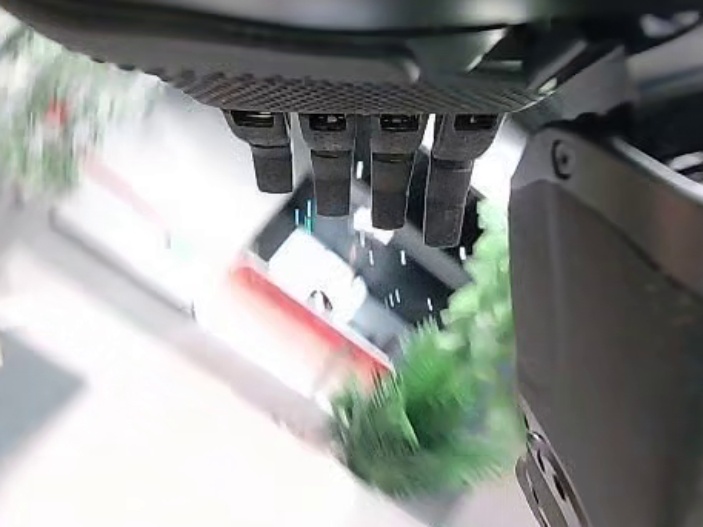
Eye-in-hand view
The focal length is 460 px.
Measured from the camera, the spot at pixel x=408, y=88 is 7 cm away.
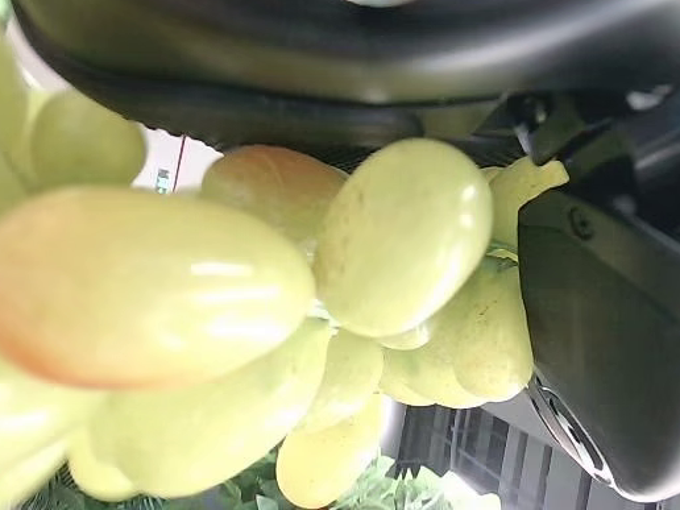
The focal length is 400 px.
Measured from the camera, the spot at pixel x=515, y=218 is 8 cm away.
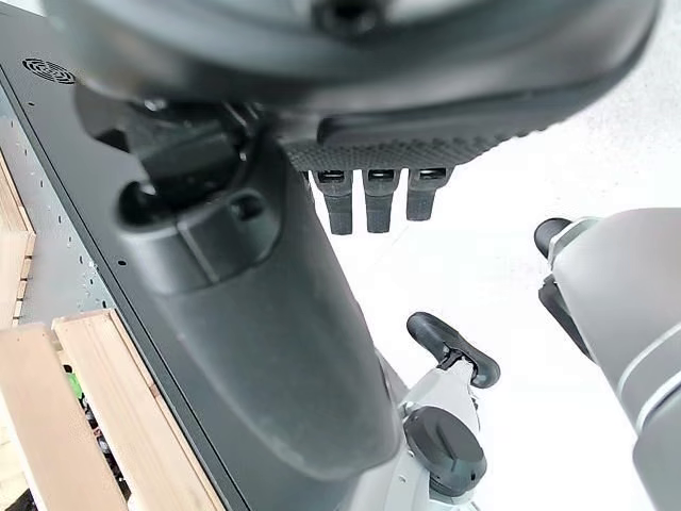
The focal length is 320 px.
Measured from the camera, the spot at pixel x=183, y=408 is 42 cm away.
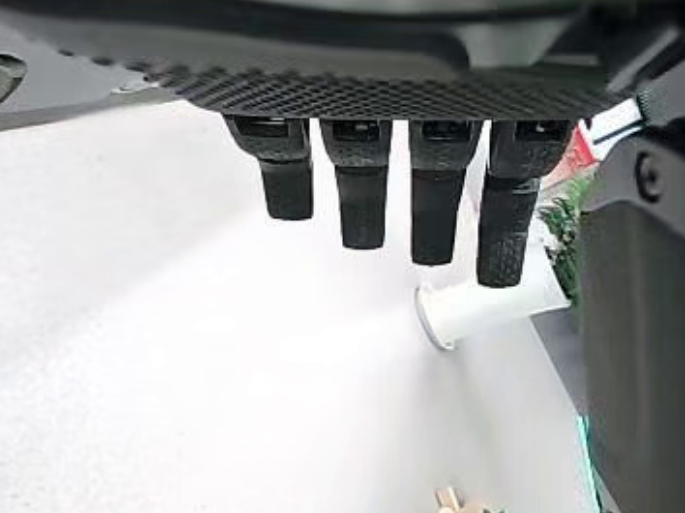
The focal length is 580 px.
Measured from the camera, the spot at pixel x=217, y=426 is 93 cm away.
